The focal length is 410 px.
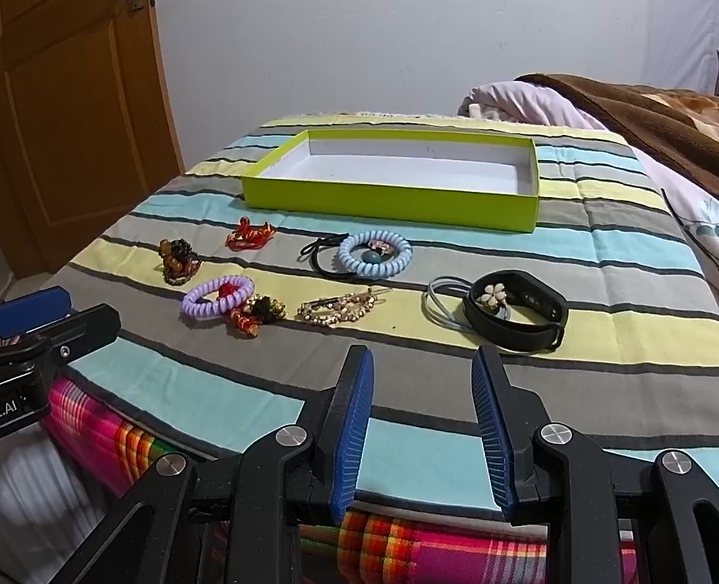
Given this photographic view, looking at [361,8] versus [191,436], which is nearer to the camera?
[191,436]

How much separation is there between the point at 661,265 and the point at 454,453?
22.7 cm

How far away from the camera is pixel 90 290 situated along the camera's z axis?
1.020ft

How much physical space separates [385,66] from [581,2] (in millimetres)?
897

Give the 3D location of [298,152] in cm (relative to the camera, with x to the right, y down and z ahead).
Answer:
(-7.8, -16.6, 46.9)

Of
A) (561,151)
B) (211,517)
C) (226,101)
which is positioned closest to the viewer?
(211,517)

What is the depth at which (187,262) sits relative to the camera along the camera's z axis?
318 millimetres

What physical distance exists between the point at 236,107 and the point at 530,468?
1532mm

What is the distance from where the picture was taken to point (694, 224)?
1.236ft

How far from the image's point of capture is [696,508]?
48 millimetres

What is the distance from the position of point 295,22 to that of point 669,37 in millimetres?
1763

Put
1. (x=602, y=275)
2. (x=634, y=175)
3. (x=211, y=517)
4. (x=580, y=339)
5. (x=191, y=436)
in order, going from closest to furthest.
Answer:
(x=211, y=517) → (x=191, y=436) → (x=580, y=339) → (x=602, y=275) → (x=634, y=175)

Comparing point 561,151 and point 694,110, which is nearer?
point 561,151

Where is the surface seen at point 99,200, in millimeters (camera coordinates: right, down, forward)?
(-911, -283, 1164)

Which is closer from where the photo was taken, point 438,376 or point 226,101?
point 438,376

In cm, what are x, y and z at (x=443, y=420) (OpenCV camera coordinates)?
(4.0, 6.4, 18.9)

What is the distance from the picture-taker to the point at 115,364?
0.238 metres

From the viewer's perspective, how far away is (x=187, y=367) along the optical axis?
233 mm

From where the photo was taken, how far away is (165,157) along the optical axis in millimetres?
1085

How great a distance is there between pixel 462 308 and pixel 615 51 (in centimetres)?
183.6

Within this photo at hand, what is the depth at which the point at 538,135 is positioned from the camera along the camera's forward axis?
0.490 metres

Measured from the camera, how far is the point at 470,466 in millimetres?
166

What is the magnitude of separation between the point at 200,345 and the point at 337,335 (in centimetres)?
9.1
